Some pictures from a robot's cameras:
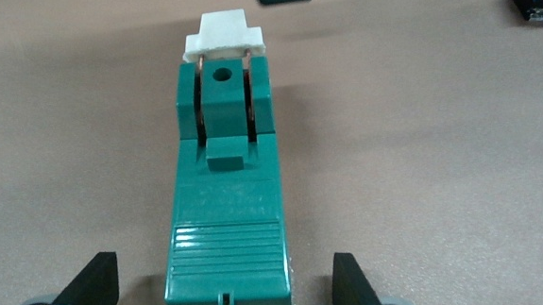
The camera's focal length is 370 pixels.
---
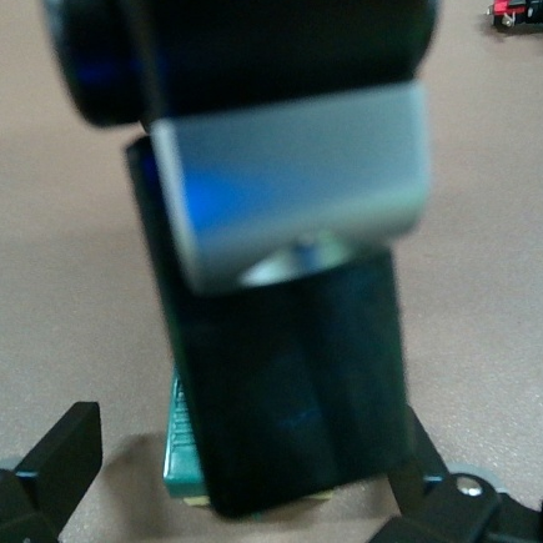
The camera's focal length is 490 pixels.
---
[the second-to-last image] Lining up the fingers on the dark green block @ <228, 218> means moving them 0.3 cm to the right and 3.5 cm up.
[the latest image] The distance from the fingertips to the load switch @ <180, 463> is 4.7 cm.
